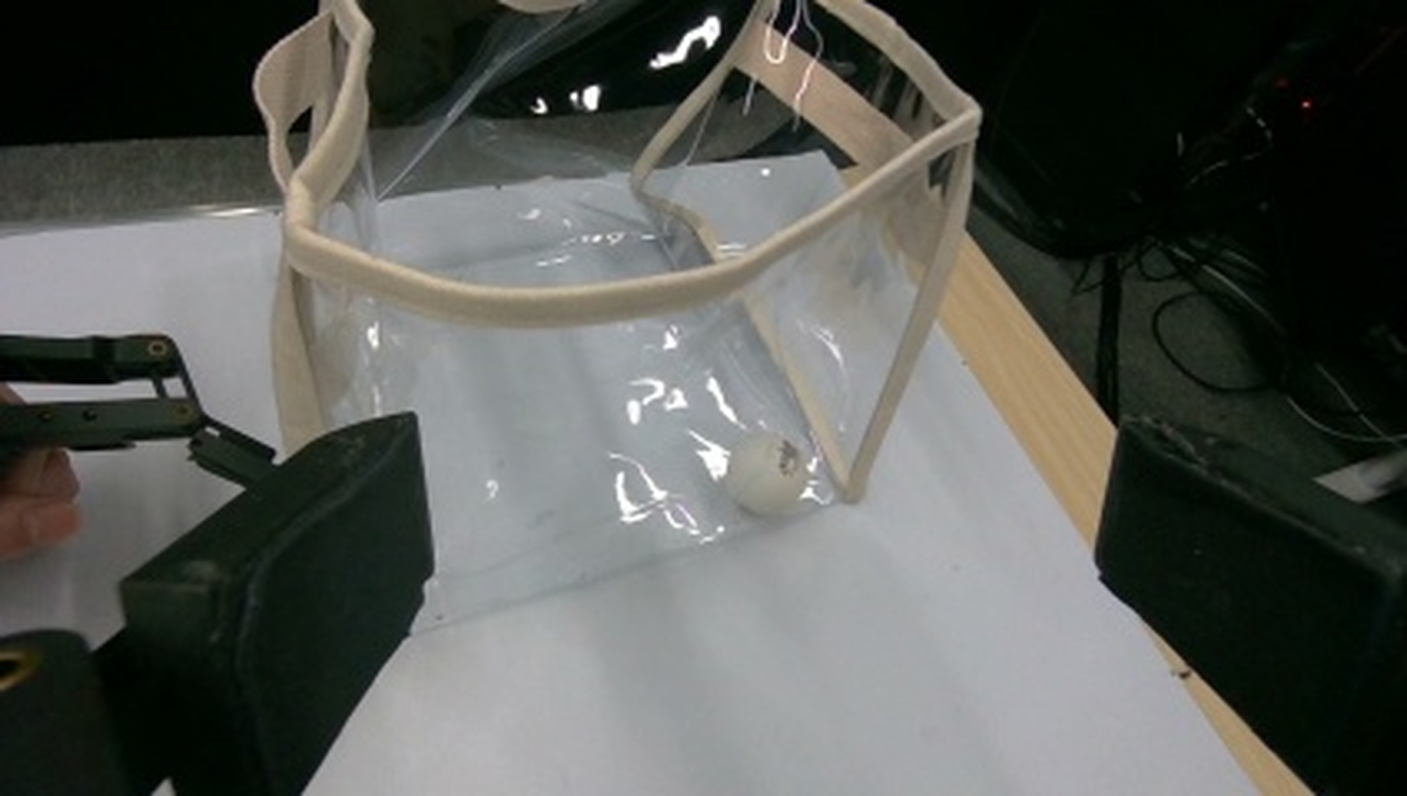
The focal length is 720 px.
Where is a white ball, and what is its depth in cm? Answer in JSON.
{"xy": [764, 479], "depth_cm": 35.0}
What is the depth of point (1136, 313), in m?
1.510
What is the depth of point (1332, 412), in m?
1.429
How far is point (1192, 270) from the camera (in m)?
1.615
